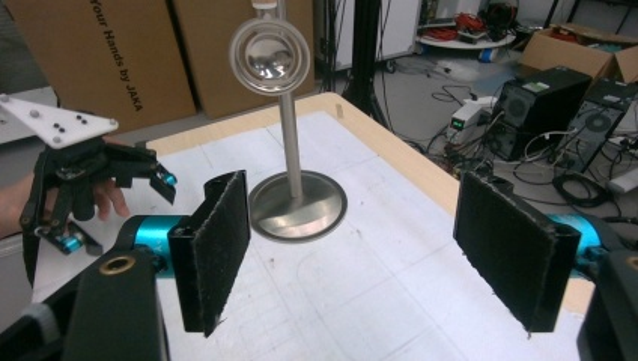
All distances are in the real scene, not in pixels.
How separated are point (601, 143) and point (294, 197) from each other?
1.513 m

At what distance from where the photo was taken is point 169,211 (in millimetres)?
473

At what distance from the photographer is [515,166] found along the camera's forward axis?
1567mm

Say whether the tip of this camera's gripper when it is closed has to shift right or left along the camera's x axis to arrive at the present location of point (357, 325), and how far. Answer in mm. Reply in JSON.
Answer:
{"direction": "right", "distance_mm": 31}

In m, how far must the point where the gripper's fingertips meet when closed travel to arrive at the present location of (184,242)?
0.059

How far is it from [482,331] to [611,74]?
7.900 feet

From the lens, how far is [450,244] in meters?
0.414

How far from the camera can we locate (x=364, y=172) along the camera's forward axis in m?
0.530

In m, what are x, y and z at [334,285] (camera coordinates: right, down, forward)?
(0.019, 0.120, 0.375)

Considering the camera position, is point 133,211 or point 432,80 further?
point 432,80

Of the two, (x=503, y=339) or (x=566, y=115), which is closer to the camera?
(x=503, y=339)

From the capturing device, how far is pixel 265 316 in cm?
34.7

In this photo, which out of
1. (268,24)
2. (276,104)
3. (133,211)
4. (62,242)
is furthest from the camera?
(276,104)

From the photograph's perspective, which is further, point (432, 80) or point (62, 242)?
point (432, 80)

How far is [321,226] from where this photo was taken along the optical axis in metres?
0.440

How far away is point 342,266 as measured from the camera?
0.393 metres

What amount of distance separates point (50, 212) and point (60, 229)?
39mm

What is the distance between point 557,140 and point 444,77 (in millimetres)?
1051

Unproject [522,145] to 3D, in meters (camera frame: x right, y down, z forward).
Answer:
(0.962, -0.165, 1.530)

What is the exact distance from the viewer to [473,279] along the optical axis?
14.78 inches

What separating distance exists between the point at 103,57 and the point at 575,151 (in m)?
2.262

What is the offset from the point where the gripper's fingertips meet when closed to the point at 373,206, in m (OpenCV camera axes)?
(0.070, 0.032, 0.357)

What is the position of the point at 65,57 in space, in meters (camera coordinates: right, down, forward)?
(-1.192, -0.576, 1.529)

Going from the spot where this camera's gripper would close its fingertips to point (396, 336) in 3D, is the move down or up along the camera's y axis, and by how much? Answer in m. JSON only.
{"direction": "down", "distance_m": 0.150}

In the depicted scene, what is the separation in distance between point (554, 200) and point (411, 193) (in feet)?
4.073

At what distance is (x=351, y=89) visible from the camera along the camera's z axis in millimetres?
1532

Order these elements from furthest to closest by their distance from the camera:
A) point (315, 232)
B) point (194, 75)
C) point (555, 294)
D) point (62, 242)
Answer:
point (194, 75) → point (315, 232) → point (62, 242) → point (555, 294)
